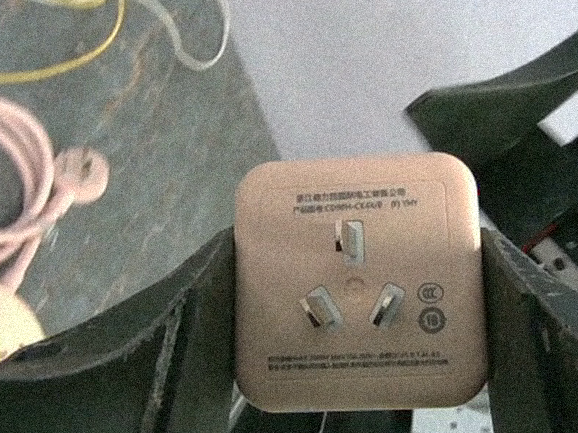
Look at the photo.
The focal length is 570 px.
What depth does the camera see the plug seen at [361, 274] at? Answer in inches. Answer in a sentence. The plug seen at [361, 274] sits 4.8 in from the camera.
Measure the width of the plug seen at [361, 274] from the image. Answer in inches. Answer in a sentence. The real-world width of the plug seen at [361, 274] is close to 2.1 in.
